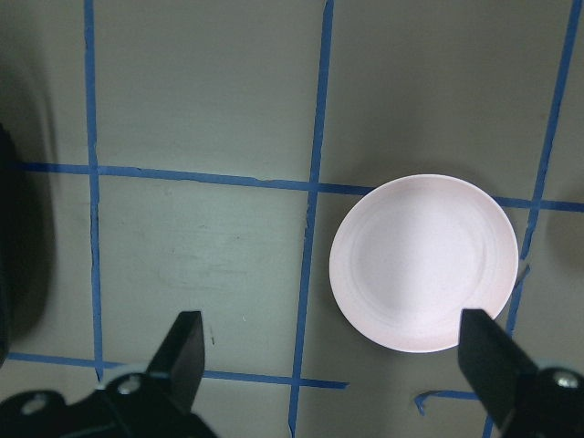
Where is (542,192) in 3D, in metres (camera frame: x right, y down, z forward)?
(0.261, -0.027, 0.457)

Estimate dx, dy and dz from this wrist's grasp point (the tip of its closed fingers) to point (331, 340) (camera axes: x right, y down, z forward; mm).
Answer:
(26, 106, 342)

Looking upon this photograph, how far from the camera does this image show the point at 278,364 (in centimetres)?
51.0

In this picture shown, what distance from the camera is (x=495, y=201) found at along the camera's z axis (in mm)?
461

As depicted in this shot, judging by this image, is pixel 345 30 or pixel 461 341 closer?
pixel 461 341

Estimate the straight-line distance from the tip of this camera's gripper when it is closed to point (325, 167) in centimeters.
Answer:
31.3

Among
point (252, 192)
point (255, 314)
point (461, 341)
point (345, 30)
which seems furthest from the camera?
point (255, 314)

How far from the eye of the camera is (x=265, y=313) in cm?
49.6

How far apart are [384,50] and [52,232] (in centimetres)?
41.1

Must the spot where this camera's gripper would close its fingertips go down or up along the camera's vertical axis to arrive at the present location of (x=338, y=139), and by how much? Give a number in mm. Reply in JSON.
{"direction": "up", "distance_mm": 121}

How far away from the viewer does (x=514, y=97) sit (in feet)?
1.434

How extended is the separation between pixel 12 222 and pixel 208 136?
246 millimetres

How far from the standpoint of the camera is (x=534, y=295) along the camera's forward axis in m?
0.483

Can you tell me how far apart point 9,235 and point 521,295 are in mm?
584

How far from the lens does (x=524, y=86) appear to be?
1.426 feet

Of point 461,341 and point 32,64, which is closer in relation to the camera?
point 461,341

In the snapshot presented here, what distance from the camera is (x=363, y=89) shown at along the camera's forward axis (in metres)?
0.439

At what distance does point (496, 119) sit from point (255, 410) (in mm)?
434

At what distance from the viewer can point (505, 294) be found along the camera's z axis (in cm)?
45.9

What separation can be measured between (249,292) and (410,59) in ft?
0.998

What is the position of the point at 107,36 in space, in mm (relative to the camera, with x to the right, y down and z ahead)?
(-196, -184, 433)

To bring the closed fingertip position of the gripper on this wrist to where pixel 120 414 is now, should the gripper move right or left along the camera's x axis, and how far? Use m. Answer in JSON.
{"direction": "left", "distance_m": 0.049}

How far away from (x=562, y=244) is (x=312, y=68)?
332 millimetres

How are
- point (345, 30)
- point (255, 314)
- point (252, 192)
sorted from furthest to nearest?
point (255, 314) → point (252, 192) → point (345, 30)

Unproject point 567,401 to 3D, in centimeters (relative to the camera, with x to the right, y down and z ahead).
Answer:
(5.8, 4.0, 9.2)

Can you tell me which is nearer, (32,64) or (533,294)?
(32,64)

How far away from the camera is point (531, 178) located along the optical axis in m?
0.454
